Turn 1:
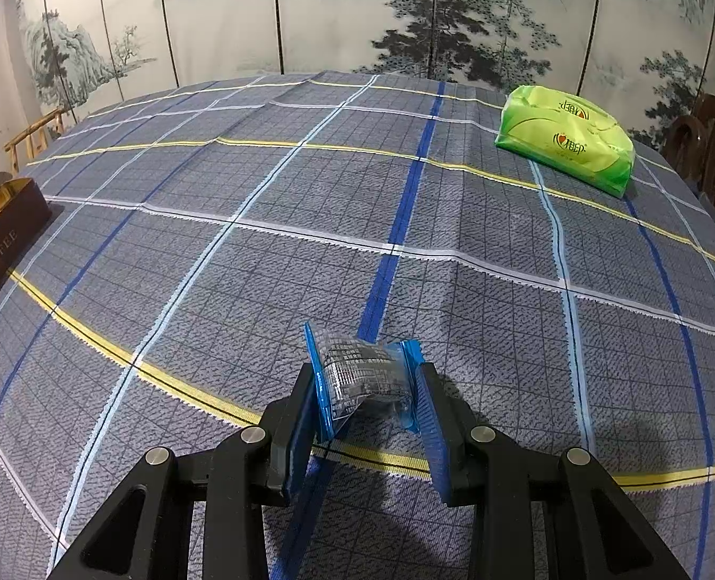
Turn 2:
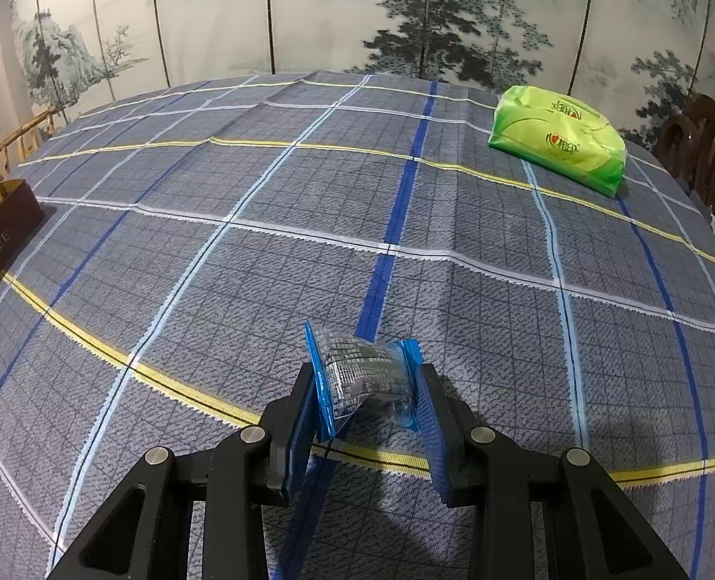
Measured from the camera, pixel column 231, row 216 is 19.8 cm away.
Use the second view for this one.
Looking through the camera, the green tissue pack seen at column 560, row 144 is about 22.6 cm away.
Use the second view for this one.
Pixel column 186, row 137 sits 29.6 cm from the camera.
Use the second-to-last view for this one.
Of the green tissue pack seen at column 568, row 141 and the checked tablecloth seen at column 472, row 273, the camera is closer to the checked tablecloth.
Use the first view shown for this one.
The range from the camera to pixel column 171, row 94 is 48.3 cm.
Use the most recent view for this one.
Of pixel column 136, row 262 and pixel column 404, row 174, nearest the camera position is pixel column 136, row 262.
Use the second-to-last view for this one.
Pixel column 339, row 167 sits 23.6 cm from the camera.
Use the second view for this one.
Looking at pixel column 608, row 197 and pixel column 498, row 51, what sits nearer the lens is pixel column 608, row 197.
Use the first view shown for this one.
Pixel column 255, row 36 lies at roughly 81.4 cm from the camera.
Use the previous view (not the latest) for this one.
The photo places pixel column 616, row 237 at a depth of 18.8 cm.
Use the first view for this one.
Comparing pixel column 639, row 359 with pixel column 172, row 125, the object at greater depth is pixel column 172, row 125.
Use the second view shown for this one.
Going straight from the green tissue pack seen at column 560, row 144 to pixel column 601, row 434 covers 23.7 cm.
